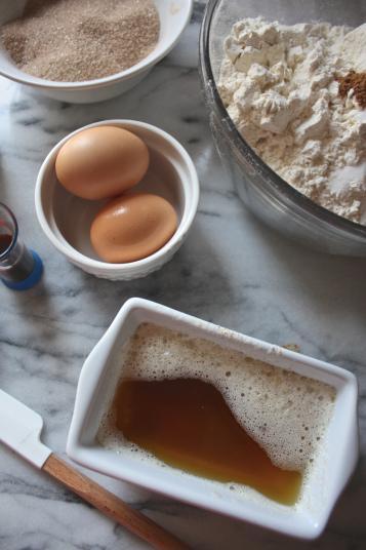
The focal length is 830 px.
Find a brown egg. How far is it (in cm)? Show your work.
Position in the image: (102, 162)
Opposite edges: (56, 171), (148, 152)
Apparent size = √((148 - 56)² + (171 - 152)²) = 94 px
Physical size ≈ 5.6 cm
Distance = focal length · physical size / apparent size = 830 · 5.6 / 94 = 49.4 cm
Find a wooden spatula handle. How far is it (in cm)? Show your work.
Position in the image: (111, 505)
Opposite edges: (46, 461), (186, 549)
Apparent size = √((186 - 46)² + (549 - 461)²) = 165 px
Physical size ≈ 9.8 cm
Distance = focal length · physical size / apparent size = 830 · 9.8 / 165 = 49.3 cm
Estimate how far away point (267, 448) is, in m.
0.487
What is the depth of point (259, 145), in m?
0.495
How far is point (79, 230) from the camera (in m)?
0.535
